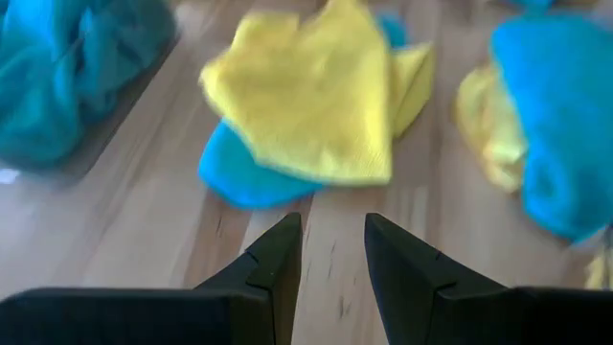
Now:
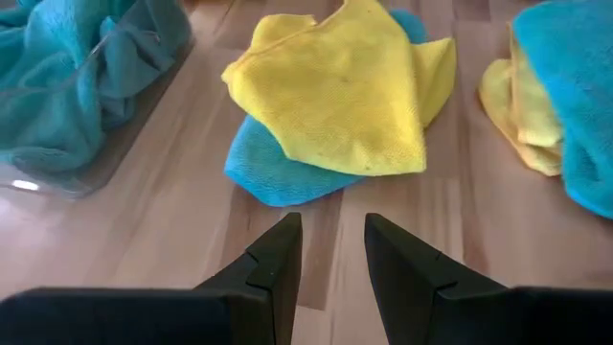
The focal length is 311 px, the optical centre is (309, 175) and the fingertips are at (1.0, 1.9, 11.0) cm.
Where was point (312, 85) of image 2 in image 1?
[287, 90]
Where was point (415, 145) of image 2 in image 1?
[382, 154]
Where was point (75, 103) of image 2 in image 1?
[52, 97]
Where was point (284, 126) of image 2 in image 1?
[257, 129]
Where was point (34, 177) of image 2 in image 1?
[11, 167]
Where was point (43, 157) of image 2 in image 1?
[21, 148]
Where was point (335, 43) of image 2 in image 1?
[313, 49]
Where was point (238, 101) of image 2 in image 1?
[212, 103]
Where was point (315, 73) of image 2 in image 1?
[291, 78]
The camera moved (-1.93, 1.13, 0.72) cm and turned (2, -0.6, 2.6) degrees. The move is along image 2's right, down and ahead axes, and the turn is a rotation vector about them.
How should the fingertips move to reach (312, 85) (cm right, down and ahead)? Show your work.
Match in image 1: (287, 90)
Lens distortion: small
Corrected for the turn = (287, 90) rotated by (-2, 0.6, -2.6) degrees = (287, 103)
Shift in x = 287 - 312 = -25 px
Pixels from centre = 287 - 309 = -22 px
Depth = (focal length * move right - pixels from centre * move ahead) / shift = (311 * (-1.93) - (-22) * 0.72) / (-25) = (-600.23 - (-15.84)) / (-25) = -584.39 / (-25) = 23.4 cm
Right of the camera = (x - centre x) * depth / focal length = (312 - 309) * 23.4 / 311 = 0.2 cm
Down from the camera = (y - centre y) * depth / focal length = (85 - 175) * 23.4 / 311 = -6.8 cm
From the fingertips = (right, down, depth) - fingertips = (0.2, -6.8, 23.4) - (1.0, 1.9, 11.0) = (-0.8, -8.7, 12.4) cm
Between the fingers? no
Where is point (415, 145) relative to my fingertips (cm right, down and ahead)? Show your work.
Match in image 1: (382, 154)
Lens distortion: small
Corrected for the turn = (382, 154) rotated by (-2, 0.6, -2.6) degrees = (385, 161)
Shift in x = 385 - 415 = -30 px
Pixels from centre = 385 - 309 = 76 px
Depth = (focal length * move right - pixels from centre * move ahead) / shift = (311 * (-1.93) - 76 * 0.72) / (-30) = (-600.23 - 54.72) / (-30) = -654.95 / (-30) = 21.8 cm
Right of the camera = (x - centre x) * depth / focal length = (415 - 309) * 21.8 / 311 = 7.4 cm
Down from the camera = (y - centre y) * depth / focal length = (145 - 175) * 21.8 / 311 = -2.1 cm
From the fingertips = (right, down, depth) - fingertips = (7.4, -2.1, 21.8) - (1.0, 1.9, 11.0) = (6.4, -4.0, 10.8) cm
Between the fingers? no
